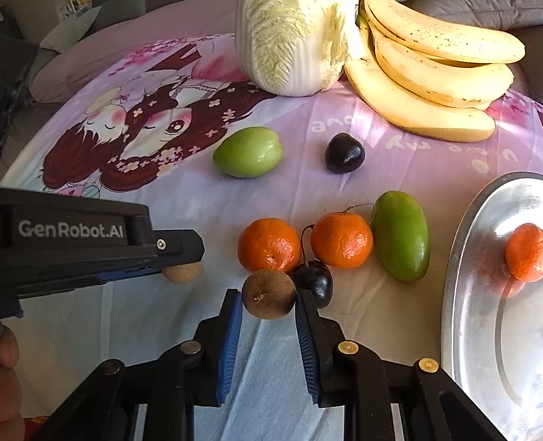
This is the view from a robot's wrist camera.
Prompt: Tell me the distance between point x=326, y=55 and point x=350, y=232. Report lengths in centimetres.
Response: About 15.8cm apart.

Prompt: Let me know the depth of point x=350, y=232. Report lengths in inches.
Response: About 5.6in.

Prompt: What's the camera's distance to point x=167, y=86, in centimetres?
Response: About 30.3cm.

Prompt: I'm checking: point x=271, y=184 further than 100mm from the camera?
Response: yes

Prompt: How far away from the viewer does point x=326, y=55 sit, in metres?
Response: Maybe 0.196m.

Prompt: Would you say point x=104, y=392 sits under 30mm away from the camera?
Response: no

